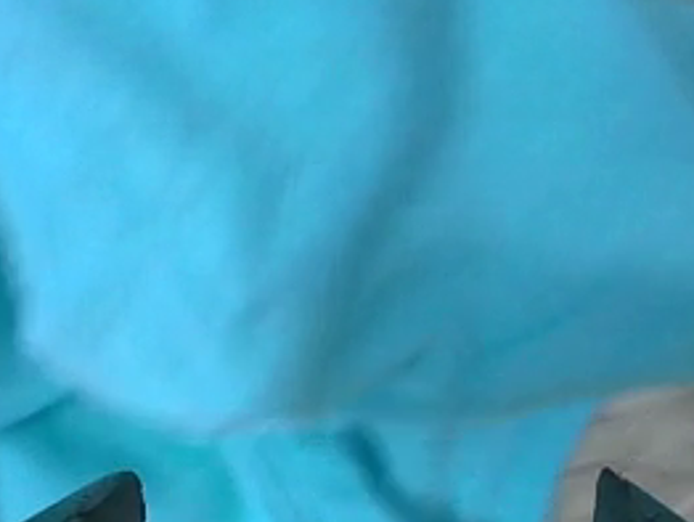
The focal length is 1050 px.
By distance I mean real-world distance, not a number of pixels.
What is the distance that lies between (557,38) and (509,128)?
16 mm

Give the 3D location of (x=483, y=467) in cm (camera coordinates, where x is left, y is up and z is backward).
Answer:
(-2.9, -4.4, -21.8)

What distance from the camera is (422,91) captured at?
0.17 m

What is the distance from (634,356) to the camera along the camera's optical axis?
19.0 cm

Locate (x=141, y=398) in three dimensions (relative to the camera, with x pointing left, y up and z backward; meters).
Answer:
(0.035, -0.024, -0.181)

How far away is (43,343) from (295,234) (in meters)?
0.05

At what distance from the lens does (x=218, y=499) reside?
222 millimetres

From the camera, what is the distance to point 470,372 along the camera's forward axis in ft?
0.63

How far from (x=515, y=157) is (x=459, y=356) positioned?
0.04m

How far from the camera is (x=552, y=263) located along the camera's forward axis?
0.589ft

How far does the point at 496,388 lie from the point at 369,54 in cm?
6.8

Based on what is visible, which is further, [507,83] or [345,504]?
[345,504]

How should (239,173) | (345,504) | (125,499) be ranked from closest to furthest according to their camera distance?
(125,499)
(239,173)
(345,504)

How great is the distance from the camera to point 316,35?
16.3cm

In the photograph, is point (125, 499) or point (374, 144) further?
point (374, 144)

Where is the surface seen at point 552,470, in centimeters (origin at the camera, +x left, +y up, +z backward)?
(-4.4, -4.5, -21.9)

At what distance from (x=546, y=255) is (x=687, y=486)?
74mm

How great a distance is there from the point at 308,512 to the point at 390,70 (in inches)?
3.92

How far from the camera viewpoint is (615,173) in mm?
175

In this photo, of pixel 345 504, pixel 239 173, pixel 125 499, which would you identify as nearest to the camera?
pixel 125 499

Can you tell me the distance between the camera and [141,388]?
0.18 metres

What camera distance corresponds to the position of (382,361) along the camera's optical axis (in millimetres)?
187

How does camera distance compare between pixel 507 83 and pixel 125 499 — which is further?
pixel 507 83
